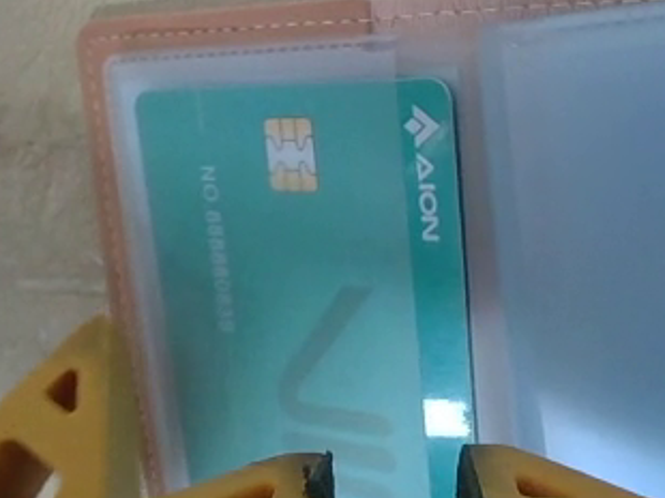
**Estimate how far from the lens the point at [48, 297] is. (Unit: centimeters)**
17 centimeters or so.

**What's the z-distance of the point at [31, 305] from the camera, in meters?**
About 0.18 meters from the camera.

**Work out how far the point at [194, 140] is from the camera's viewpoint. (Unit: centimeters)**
I'd say 13 centimeters.

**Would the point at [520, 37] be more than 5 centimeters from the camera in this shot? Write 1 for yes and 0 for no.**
1

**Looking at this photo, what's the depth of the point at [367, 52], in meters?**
Maybe 0.12 meters.

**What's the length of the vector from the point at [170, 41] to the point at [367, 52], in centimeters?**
It comes to 4 centimeters.

